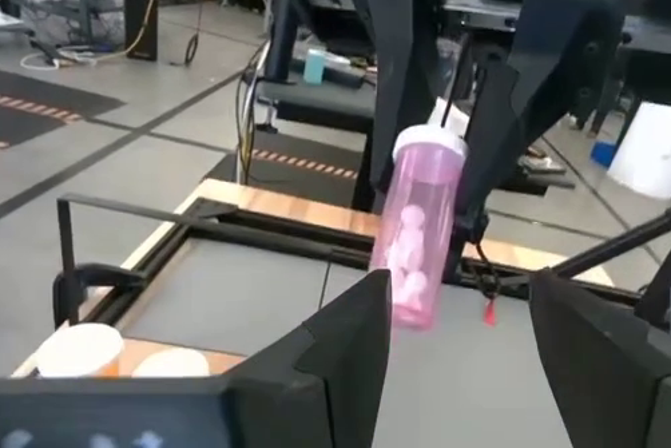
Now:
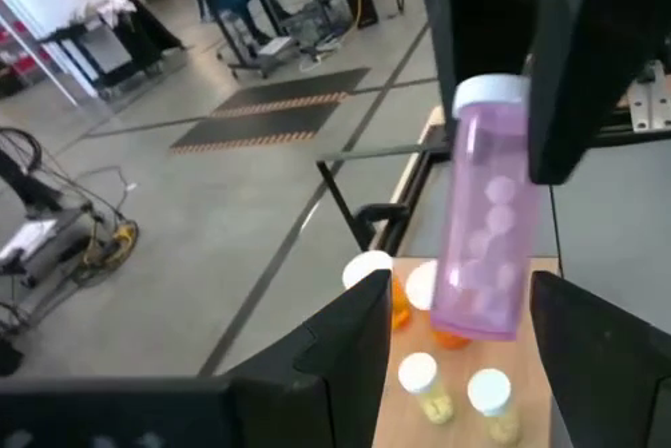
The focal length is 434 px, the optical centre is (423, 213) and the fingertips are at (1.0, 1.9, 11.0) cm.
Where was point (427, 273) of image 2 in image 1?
[183, 362]
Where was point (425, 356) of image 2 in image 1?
out of view
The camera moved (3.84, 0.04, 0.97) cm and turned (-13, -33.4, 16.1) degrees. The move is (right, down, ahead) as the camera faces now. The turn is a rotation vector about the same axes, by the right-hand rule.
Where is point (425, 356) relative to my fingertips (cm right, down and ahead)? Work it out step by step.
Match in image 1: out of view, so can't triangulate
Depth by eye ≈ 29.1 cm
Right of the camera = (x - centre x) * depth / focal length = (425 - 423) * 29.1 / 434 = 0.1 cm
Down from the camera = (y - centre y) * depth / focal length = (356 - 213) * 29.1 / 434 = 9.6 cm
Offset = (right, down, depth) - fingertips = (0.1, 9.6, 29.1) - (1.0, 1.9, 11.0) = (-0.9, 7.7, 18.1) cm
Would the fingertips close on that exact spot? no
